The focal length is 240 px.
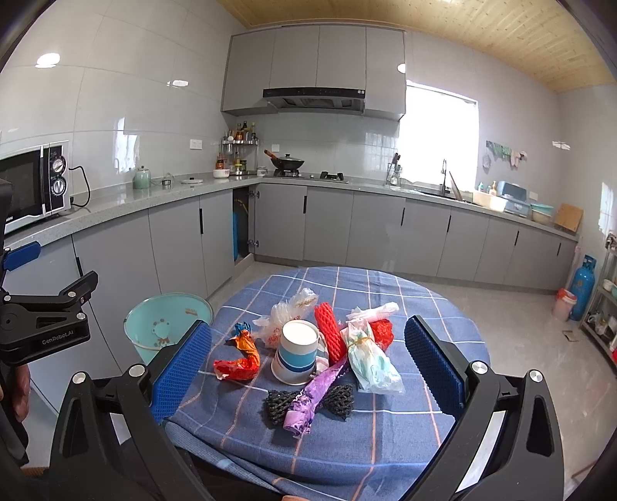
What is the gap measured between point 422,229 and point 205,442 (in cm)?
204.2

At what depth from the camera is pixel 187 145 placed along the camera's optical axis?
5.679ft

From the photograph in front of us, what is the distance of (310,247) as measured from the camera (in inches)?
83.73

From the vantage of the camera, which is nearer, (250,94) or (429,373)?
(429,373)

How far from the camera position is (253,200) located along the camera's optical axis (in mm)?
2074

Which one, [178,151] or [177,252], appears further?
[178,151]

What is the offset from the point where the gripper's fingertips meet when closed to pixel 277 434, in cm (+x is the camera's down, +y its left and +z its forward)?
(19.2, 3.6, 10.6)

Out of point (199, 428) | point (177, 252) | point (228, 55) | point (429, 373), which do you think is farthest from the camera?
point (228, 55)

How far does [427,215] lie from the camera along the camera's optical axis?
1.810 metres

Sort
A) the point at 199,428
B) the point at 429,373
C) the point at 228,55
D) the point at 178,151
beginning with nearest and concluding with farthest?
the point at 429,373, the point at 199,428, the point at 178,151, the point at 228,55

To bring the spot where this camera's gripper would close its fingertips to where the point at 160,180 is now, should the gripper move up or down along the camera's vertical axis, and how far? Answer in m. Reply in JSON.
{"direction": "up", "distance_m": 0.571}

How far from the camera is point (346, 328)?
0.396m

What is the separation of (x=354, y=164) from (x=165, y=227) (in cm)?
195.0

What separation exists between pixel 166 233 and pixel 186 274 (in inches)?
12.04

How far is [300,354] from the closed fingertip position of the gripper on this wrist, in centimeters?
20.6

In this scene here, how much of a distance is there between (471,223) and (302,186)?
1542 mm

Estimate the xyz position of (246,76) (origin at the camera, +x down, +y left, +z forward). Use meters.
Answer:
(-1.795, 0.600, 1.893)

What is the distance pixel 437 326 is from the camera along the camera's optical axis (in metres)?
0.473

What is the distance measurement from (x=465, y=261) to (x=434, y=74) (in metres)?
2.074

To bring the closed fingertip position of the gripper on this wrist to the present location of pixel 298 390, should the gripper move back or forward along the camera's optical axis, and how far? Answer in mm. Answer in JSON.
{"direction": "forward", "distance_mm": 187}

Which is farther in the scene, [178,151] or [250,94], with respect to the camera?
[250,94]

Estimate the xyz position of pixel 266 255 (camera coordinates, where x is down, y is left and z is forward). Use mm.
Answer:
(28, 365, 2230)

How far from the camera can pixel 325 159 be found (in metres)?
2.362

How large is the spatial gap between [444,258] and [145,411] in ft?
7.450

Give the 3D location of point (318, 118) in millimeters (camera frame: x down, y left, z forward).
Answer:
(-1427, -141, 2241)

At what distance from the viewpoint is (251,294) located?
56.3cm

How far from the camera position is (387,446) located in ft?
0.692
